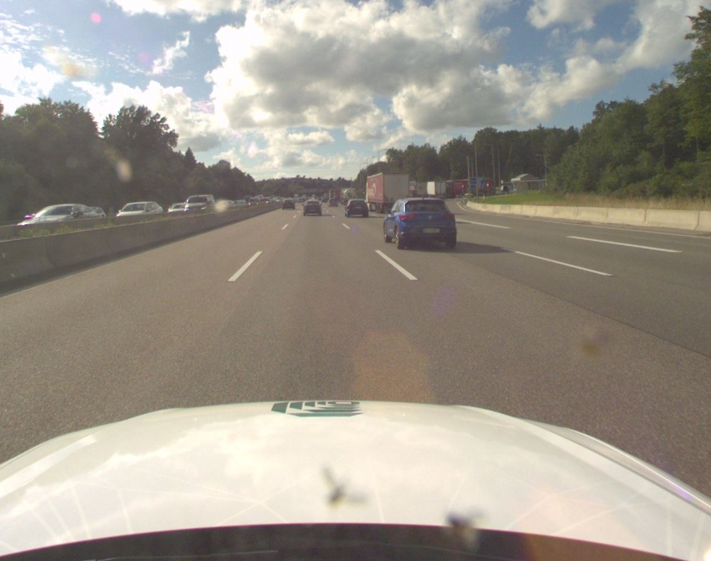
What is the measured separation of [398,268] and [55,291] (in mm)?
6773

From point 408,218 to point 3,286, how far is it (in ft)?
31.6

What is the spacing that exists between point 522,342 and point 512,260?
7.80m

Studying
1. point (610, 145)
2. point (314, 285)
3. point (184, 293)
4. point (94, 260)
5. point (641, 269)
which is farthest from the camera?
point (610, 145)

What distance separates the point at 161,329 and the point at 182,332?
0.42 m

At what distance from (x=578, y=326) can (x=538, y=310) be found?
92cm

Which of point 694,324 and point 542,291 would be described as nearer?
point 694,324

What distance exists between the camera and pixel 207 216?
30299 mm

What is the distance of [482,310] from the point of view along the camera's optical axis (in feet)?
24.5

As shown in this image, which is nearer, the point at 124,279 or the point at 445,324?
the point at 445,324

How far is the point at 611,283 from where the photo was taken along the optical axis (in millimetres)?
9760

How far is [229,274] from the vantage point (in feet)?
36.5

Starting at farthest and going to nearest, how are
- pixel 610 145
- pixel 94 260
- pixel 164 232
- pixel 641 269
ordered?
pixel 610 145 → pixel 164 232 → pixel 94 260 → pixel 641 269

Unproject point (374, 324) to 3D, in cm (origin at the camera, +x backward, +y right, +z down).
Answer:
(-671, 19, 50)

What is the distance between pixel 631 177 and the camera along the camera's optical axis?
64796mm

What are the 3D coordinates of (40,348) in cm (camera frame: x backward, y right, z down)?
(-569, -341, 72)

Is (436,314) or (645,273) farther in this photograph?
(645,273)

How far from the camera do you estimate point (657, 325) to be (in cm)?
673

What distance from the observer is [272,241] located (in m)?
19.6

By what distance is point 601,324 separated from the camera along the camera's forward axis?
674 centimetres

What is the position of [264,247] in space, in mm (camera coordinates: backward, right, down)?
(-17267, -2994, -1078)

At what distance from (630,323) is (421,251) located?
889 cm

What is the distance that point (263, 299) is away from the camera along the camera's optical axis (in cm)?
838
